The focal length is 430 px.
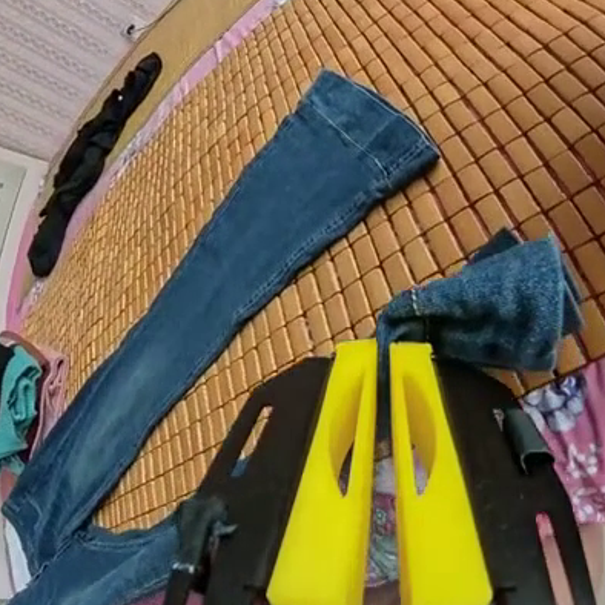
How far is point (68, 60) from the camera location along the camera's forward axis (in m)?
1.553

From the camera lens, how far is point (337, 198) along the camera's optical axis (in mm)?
415

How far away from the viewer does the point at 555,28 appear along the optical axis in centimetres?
30.8

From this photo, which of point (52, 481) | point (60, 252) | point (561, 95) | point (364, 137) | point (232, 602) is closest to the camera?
point (232, 602)

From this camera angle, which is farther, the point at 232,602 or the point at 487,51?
the point at 487,51

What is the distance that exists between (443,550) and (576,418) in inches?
8.80

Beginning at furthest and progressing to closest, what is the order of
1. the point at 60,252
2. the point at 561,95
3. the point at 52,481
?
the point at 60,252, the point at 52,481, the point at 561,95

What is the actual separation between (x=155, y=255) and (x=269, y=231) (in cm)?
28.6

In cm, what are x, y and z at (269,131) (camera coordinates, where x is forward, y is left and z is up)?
(56.3, 4.9, 23.0)

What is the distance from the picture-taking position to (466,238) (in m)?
0.312

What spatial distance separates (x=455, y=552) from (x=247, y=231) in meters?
0.481

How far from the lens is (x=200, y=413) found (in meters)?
0.479

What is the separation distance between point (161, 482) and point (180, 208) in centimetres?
40.7

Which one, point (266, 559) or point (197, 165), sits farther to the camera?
point (197, 165)

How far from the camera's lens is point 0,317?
56.19 inches

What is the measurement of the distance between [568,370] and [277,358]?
262 millimetres

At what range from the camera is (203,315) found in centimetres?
51.9

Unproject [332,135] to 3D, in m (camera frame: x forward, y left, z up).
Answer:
(0.455, -0.029, 0.182)

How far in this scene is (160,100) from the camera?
0.972 metres

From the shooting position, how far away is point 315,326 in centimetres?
39.3

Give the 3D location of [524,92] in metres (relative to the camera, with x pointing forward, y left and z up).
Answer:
(0.314, -0.182, 0.185)

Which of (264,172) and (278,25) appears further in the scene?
(278,25)

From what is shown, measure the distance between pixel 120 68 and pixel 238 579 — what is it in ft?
6.161
